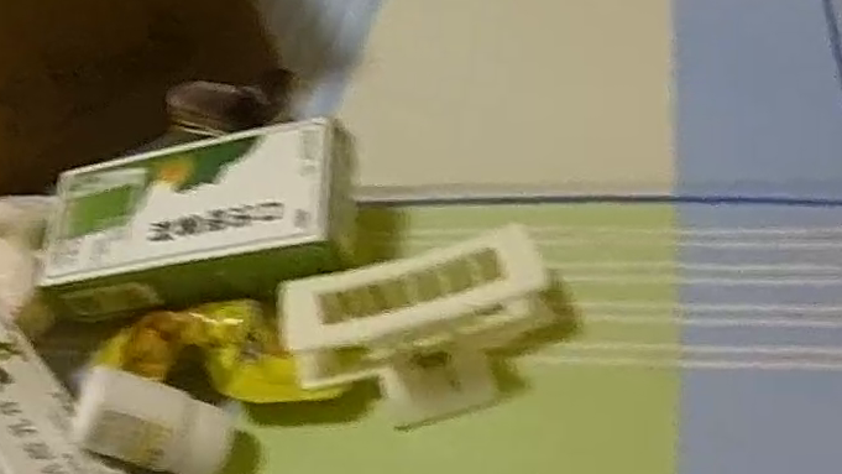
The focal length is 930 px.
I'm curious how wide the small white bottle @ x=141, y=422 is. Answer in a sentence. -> I'd estimate 28 mm.
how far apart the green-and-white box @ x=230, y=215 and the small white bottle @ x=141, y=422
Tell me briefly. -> Roughly 83 mm in a straight line.
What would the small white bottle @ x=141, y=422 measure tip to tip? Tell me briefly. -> Probably 51 mm.
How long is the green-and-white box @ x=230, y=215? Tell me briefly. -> Best guess, 119 mm.
